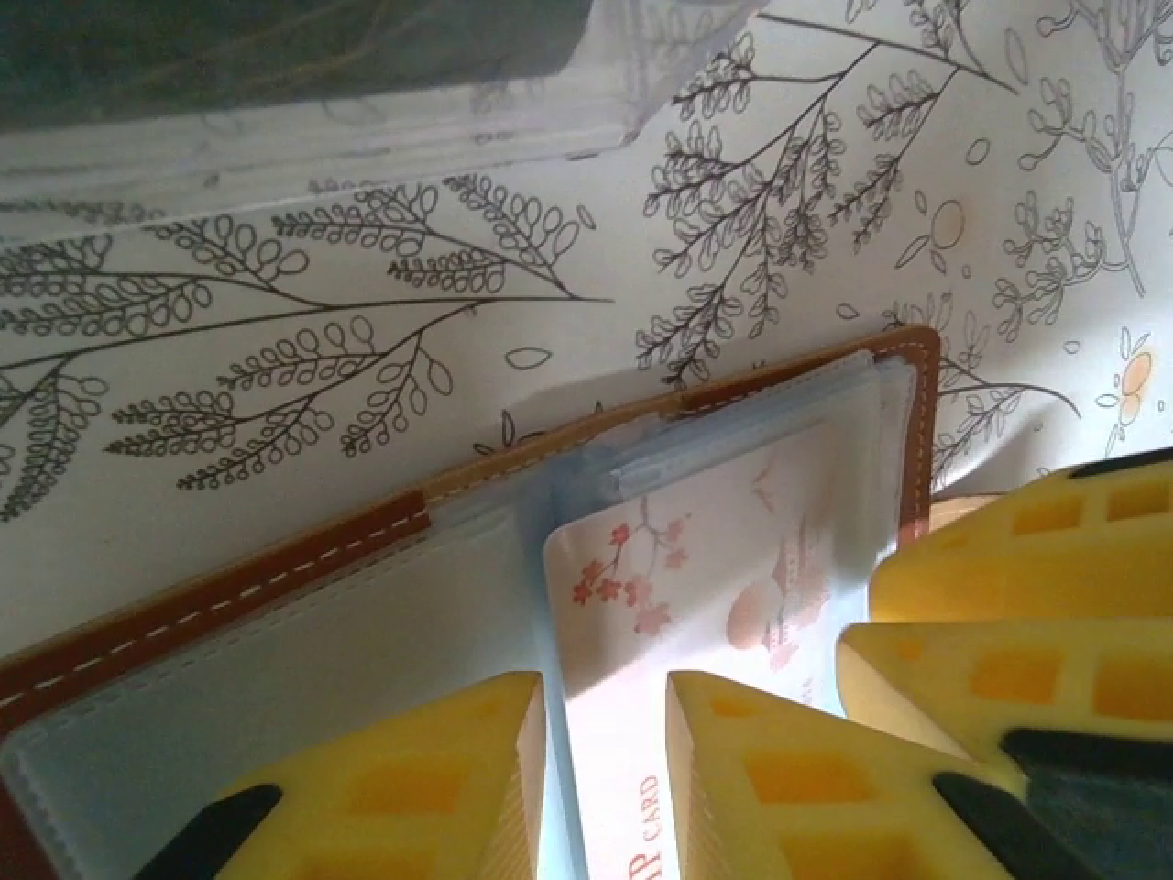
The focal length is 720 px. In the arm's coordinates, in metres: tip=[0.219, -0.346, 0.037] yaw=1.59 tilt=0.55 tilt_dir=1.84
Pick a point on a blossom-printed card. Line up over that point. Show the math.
Blossom-printed card: pixel (706, 572)
Where the gripper would land: (584, 679)
Error right in the image ≈ 0.022 m
Error up in the image ≈ 0.010 m
Image right, in the arm's axes = (cos(yaw), sin(yaw)) = (cos(1.59), sin(1.59)) = (-0.019, 1.000)
Image up, in the arm's axes = (-sin(yaw), cos(yaw)) = (-1.000, -0.019)
Move = error right * image right + error up * image up = 0.022 * (-0.019, 1.000) + 0.010 * (-1.000, -0.019) = (-0.010, 0.022) m
New position = tip + move = (0.219, -0.346) + (-0.010, 0.022) = (0.209, -0.324) m
Length of the move = sqrt((-0.010)^2 + 0.022^2) = 0.024 m
Lined up before the move (within 0.02 m)? 0.024 >= 0.02, so no
